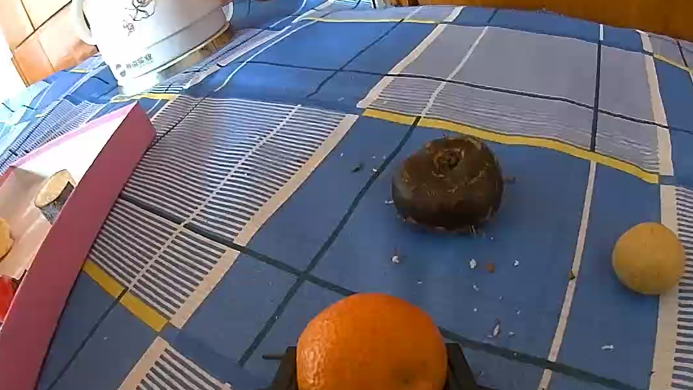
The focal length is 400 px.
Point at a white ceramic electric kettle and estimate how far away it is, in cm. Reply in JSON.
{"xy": [150, 8], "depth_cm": 29.1}
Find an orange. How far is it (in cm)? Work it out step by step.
Position in the image: (371, 355)
Edges: (297, 370), (446, 370)
Apparent size = 446 − 297 = 149 px
Real size ≈ 3.8 cm
Depth = focal length × real size / apparent size = 400 × 3.8 / 149 = 10.2 cm
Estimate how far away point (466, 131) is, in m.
0.194
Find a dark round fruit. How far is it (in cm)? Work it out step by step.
Position in the image: (450, 185)
Edges: (392, 183), (502, 183)
Apparent size = 502 − 392 = 110 px
Real size ≈ 4.3 cm
Depth = focal length × real size / apparent size = 400 × 4.3 / 110 = 15.6 cm
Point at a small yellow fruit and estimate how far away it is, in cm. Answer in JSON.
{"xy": [649, 252], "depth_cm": 11.2}
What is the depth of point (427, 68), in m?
0.246
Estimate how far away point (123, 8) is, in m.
0.281
